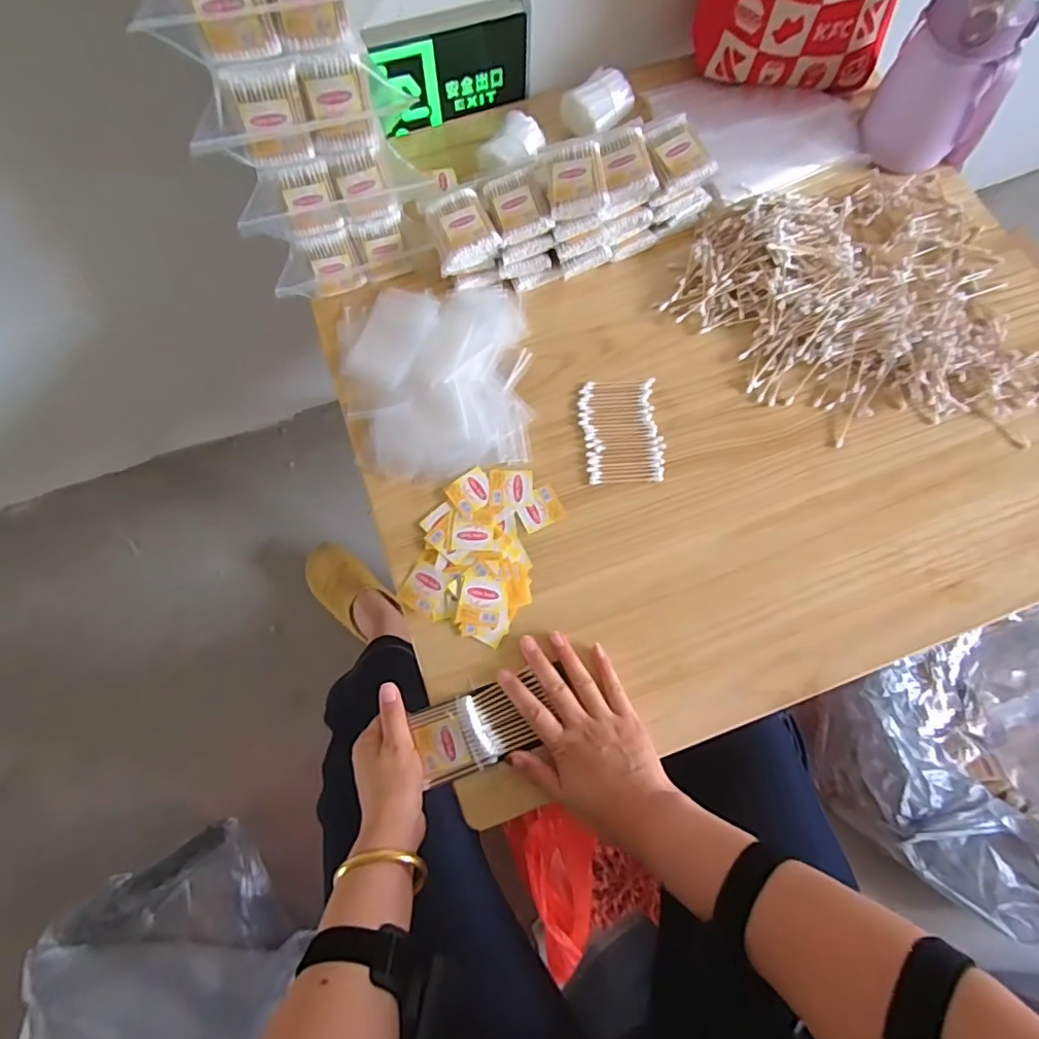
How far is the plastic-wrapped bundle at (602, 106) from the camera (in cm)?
69.1
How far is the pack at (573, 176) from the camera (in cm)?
58.8
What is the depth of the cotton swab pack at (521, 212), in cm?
60.0
